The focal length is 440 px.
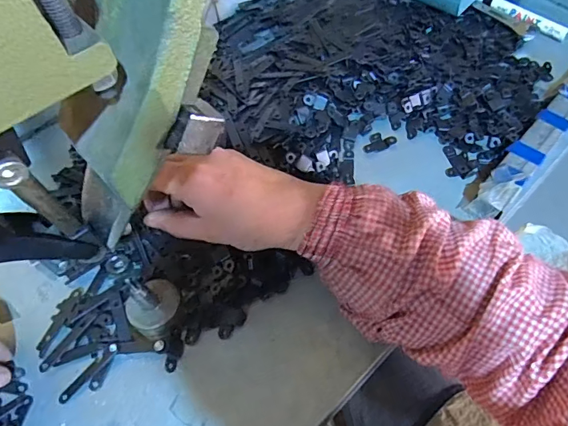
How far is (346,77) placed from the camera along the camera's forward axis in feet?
1.500

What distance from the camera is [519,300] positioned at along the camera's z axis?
269 millimetres

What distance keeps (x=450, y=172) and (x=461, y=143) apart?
3.5cm

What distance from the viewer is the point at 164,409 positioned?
0.326 meters

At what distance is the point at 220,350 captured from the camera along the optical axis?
34.5cm

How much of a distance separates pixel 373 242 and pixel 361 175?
14.6 cm

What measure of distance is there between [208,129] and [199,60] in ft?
0.096

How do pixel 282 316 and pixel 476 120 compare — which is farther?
pixel 476 120

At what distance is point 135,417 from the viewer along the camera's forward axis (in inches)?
12.89

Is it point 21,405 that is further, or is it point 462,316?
point 21,405

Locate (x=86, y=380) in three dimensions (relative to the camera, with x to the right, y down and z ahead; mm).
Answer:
(-142, 123, 345)

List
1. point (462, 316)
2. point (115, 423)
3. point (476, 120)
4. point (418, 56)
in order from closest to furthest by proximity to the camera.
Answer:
point (462, 316) < point (115, 423) < point (476, 120) < point (418, 56)

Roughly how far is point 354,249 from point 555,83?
33.5cm

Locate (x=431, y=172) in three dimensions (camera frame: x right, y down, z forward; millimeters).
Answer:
(146, -41, 411)

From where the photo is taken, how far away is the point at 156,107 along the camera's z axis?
0.617ft

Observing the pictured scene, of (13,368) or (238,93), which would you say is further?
(238,93)

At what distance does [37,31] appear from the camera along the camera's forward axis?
146 mm

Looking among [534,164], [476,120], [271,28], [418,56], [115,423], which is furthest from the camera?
[271,28]

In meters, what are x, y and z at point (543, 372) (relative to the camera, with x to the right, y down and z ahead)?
(0.170, 0.104, 0.260)

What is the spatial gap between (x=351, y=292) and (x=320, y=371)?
0.073m

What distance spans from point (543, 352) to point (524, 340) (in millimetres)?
21

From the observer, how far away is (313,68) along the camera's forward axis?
18.47 inches

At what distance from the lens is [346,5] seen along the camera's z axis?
1.714 ft
